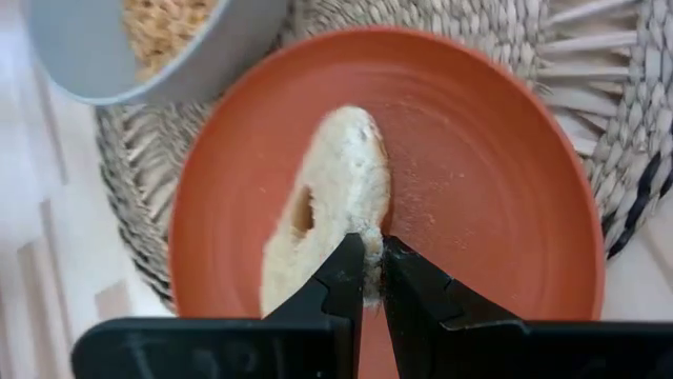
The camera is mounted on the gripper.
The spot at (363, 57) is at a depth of 16.1 cm.
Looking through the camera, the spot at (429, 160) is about 15.8 cm away.
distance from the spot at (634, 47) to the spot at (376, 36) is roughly 10.6 cm
